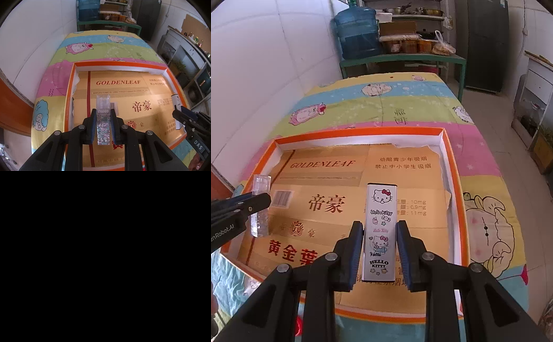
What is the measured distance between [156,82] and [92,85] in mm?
187

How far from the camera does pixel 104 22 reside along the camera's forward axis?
0.70 metres

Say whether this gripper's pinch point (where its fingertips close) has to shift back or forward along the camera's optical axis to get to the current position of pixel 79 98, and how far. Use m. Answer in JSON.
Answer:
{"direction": "forward", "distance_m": 0.031}

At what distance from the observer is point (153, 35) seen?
1555 mm

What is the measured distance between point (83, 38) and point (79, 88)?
0.32 metres

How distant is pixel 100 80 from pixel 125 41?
1.011ft

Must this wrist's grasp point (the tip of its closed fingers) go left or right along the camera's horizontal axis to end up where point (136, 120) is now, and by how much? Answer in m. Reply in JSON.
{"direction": "right", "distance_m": 0.064}

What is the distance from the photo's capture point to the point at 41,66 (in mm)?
200

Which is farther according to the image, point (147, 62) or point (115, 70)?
point (147, 62)

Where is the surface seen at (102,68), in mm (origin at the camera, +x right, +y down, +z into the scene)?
(-3, -56, 207)

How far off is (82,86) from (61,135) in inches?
5.19

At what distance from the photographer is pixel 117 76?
0.21 metres

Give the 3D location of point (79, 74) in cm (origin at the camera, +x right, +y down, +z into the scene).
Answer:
(-6.3, -4.0, 20.3)

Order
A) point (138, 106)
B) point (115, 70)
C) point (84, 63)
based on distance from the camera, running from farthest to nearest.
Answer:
point (115, 70)
point (84, 63)
point (138, 106)

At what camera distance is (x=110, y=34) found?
40.3 centimetres

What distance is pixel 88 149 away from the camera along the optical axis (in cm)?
11.3

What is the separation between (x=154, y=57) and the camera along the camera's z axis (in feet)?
0.99

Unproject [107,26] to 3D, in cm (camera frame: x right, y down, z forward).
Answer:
(6.1, -127.5, 128.3)

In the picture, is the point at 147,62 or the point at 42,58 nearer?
the point at 42,58

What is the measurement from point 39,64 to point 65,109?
19.6 cm

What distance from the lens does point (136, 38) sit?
0.42 meters

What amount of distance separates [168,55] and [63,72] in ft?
5.33

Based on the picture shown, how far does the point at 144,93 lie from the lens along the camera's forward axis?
18.1 cm

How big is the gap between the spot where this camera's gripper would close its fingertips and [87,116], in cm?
3.6

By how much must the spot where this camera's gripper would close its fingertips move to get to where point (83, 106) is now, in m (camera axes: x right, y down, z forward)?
(-0.039, -0.002, 0.021)

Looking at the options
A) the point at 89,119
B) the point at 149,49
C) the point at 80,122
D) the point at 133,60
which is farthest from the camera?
the point at 149,49

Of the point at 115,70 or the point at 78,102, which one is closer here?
the point at 78,102
